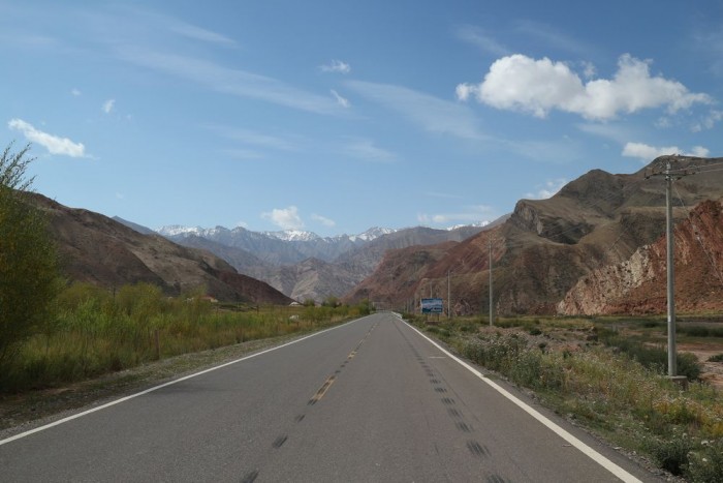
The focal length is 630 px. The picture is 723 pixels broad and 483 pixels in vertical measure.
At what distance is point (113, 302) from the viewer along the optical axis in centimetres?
2495

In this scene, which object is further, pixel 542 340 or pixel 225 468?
pixel 542 340

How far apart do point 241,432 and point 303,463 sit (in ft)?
6.17

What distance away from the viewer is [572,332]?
178ft

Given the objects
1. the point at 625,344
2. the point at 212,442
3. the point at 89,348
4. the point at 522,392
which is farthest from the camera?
the point at 625,344

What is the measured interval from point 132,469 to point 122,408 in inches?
167

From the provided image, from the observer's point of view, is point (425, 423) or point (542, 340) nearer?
point (425, 423)

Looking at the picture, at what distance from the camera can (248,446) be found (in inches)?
299

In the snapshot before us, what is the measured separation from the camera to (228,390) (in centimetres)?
1261

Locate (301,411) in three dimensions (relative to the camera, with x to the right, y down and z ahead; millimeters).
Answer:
(-975, 2734, 10203)

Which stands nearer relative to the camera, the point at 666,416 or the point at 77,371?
the point at 666,416

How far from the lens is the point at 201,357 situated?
70.2 ft

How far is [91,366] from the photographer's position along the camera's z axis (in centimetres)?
1581

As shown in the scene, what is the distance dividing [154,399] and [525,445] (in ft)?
22.1

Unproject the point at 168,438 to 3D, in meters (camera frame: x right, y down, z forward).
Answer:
(-2.45, 2.50, 8.05)

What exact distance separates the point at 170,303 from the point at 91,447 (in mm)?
29992

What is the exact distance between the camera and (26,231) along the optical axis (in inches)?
506

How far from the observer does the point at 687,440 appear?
7.63 metres

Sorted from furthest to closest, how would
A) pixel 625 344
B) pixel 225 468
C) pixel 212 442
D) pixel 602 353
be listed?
pixel 625 344 → pixel 602 353 → pixel 212 442 → pixel 225 468

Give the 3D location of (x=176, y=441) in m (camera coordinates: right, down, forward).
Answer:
(-2.31, 2.48, 7.87)

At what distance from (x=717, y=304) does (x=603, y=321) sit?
504 inches

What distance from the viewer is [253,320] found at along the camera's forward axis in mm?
44156

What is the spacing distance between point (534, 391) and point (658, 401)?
2555 mm
